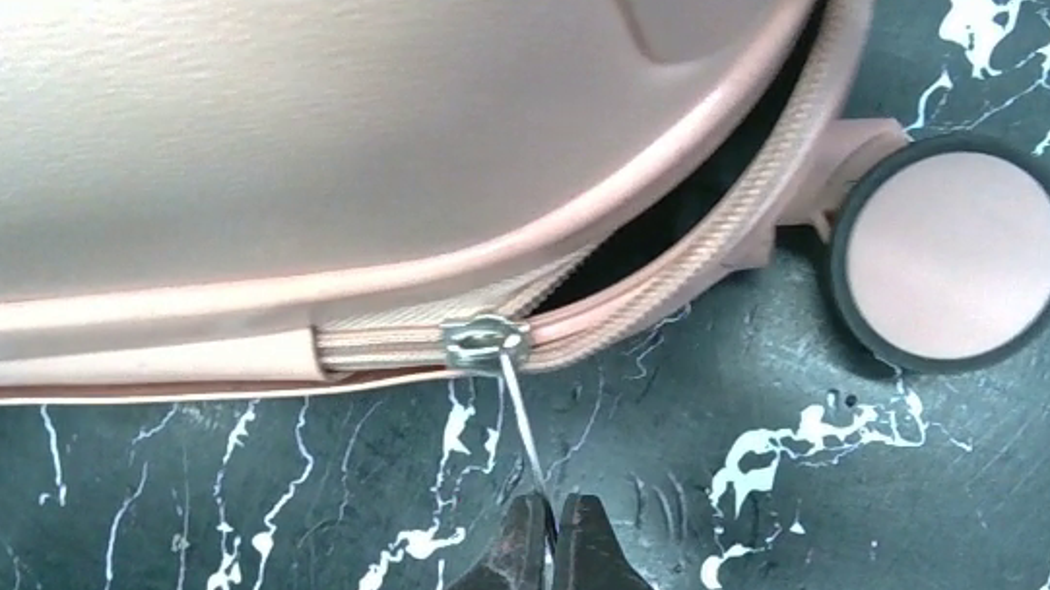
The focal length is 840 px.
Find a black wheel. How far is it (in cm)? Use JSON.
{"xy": [948, 241], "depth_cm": 19.7}
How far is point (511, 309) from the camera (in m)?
0.138
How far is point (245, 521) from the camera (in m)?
0.283
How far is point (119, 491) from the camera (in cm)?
29.1
